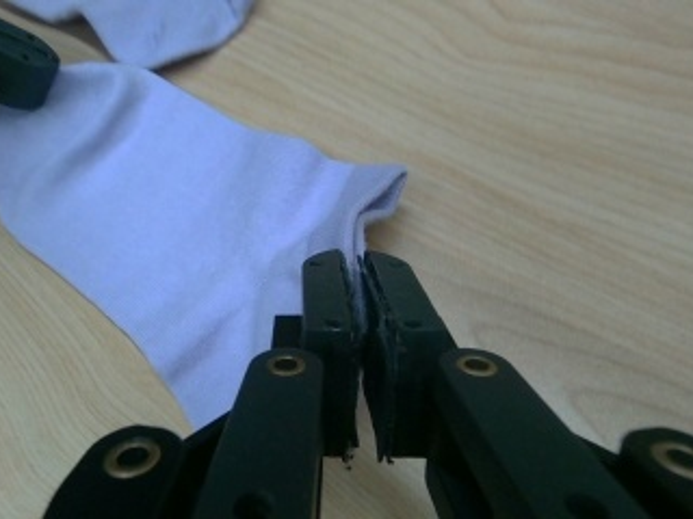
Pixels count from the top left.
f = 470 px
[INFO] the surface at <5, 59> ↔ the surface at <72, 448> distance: 137 mm.
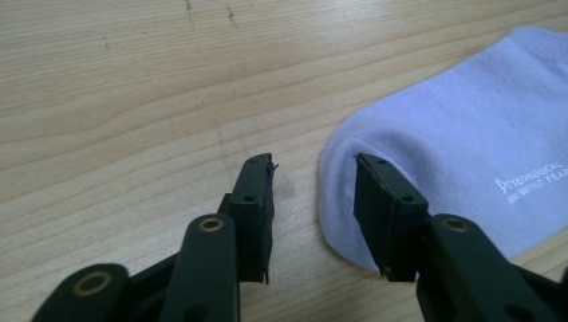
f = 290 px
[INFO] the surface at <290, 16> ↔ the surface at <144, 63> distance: 80 mm.
